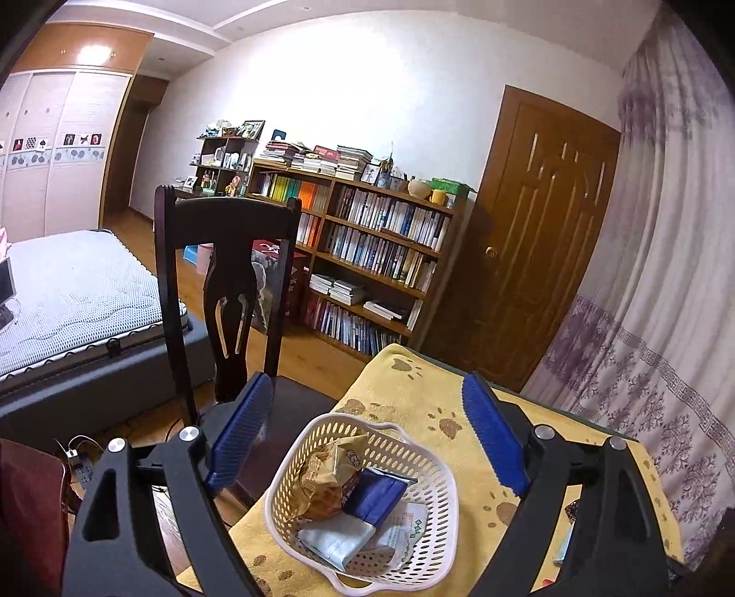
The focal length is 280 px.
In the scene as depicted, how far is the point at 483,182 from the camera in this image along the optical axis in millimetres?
1544

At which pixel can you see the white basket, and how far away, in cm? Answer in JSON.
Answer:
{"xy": [441, 519], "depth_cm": 20.6}

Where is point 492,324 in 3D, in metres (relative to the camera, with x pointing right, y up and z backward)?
(0.832, -0.156, -1.707)

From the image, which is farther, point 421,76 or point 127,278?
point 421,76

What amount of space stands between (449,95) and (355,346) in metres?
1.89

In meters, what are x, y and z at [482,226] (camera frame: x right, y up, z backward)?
(0.733, 0.466, -1.614)

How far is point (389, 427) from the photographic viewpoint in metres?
0.28

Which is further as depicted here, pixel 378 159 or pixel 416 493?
pixel 378 159

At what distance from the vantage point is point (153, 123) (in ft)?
10.50

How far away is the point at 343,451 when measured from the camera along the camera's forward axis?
0.23 meters

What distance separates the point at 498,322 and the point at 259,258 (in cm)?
159.1

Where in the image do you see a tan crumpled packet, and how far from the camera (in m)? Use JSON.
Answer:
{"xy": [323, 482], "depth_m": 0.182}

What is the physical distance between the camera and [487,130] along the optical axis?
1.46m

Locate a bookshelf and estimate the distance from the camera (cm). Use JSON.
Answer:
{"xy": [367, 257], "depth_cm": 180.6}

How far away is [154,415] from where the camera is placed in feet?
2.89

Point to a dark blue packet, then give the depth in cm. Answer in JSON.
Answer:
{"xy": [374, 494], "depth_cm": 22.3}

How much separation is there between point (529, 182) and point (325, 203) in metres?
1.37

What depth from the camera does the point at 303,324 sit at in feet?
6.85

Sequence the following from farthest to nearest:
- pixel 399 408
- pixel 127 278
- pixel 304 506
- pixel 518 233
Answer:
pixel 518 233
pixel 127 278
pixel 399 408
pixel 304 506

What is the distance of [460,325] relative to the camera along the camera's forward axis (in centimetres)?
180.5

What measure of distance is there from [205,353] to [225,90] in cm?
312.2

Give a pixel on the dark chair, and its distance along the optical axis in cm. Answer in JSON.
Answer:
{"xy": [224, 285], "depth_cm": 59.8}

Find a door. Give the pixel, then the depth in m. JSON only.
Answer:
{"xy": [528, 230], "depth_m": 1.495}
